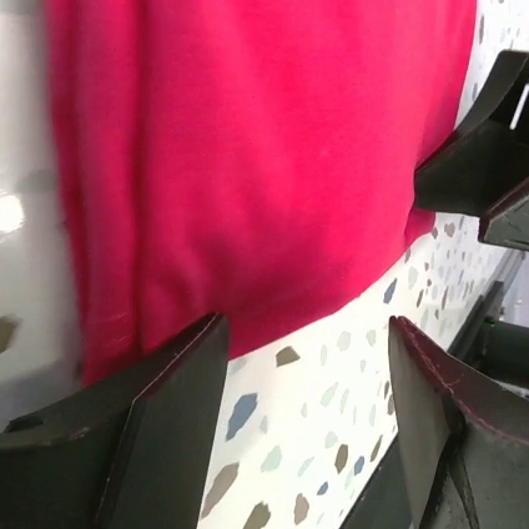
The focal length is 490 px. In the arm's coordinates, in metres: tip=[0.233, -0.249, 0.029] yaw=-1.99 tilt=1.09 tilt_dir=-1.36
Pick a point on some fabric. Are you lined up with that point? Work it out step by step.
Fabric: at (253, 96)
Where the gripper would land if it went straight down: (295, 322)
Error right in the image ≈ -0.027 m
Error up in the image ≈ 0.067 m
Image right, in the arm's axes = (cos(yaw), sin(yaw)) = (cos(-1.99), sin(-1.99)) = (-0.407, -0.913)
Image up, in the arm's axes = (-sin(yaw), cos(yaw)) = (0.913, -0.407)
Move = error right * image right + error up * image up = -0.027 * (-0.407, -0.913) + 0.067 * (0.913, -0.407) = (0.072, -0.003) m
Target = tip + move = (0.233, -0.249) + (0.072, -0.003) = (0.305, -0.252) m
Length of the move = sqrt(0.072^2 + (-0.003)^2) = 0.072 m
Lined up (within 0.02 m)? 0.072 >= 0.02, so no
